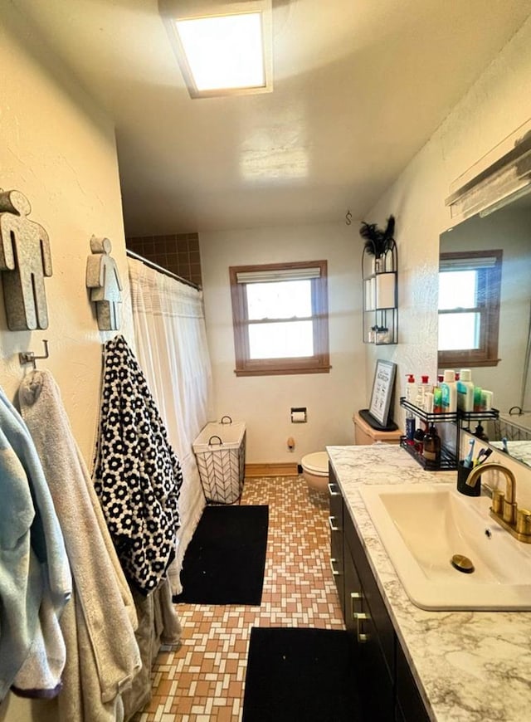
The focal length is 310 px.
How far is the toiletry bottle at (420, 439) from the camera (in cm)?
154.5
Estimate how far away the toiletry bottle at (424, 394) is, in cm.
152.9
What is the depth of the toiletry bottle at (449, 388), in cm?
139.0
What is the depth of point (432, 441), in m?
1.409
